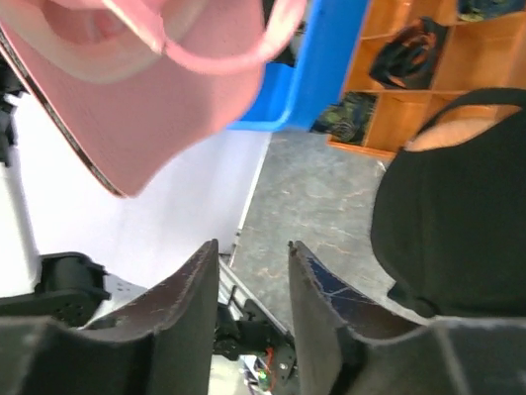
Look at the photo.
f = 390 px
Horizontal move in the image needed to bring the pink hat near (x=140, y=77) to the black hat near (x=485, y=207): right.
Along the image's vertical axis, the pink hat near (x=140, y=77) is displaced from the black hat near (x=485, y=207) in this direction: up.
